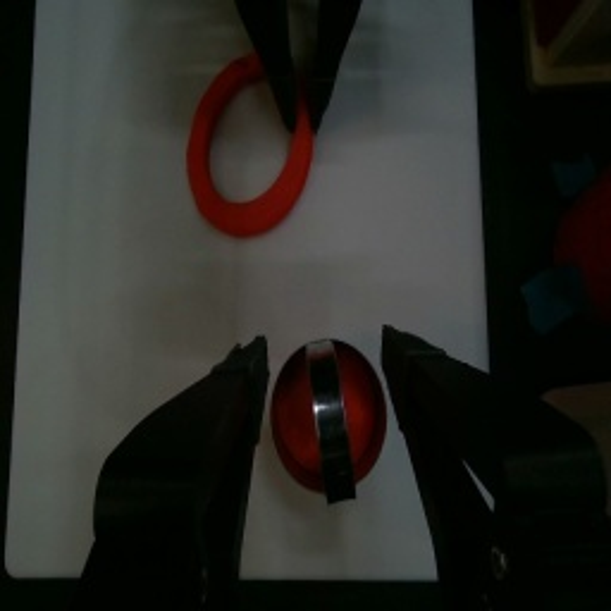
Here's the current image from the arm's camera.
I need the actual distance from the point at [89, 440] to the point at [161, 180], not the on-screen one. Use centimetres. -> The point at [161, 180] lies at a distance from the point at [89, 440] of about 11.4 centimetres.
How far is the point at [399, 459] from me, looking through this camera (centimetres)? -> The distance between the camera and the point at [399, 459] comes out to 19.4 centimetres.
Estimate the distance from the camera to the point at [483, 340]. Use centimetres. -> In camera coordinates, the point at [483, 340] has a depth of 19.7 centimetres.
